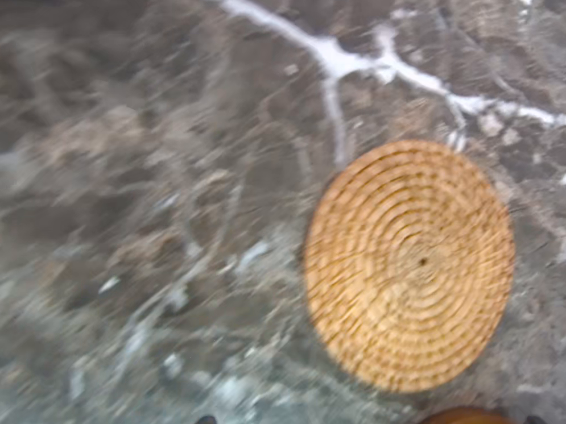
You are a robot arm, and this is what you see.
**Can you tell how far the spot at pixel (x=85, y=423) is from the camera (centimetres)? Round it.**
About 15 centimetres from the camera.

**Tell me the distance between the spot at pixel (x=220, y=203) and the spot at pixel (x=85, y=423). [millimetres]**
Roughly 85 millimetres.

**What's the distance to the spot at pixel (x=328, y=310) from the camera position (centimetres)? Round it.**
Looks like 16 centimetres.

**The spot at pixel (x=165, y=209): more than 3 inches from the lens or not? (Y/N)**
Y.

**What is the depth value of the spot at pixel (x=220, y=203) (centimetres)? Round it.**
Somewhere near 16 centimetres.

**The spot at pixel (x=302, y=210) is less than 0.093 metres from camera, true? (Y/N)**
N.

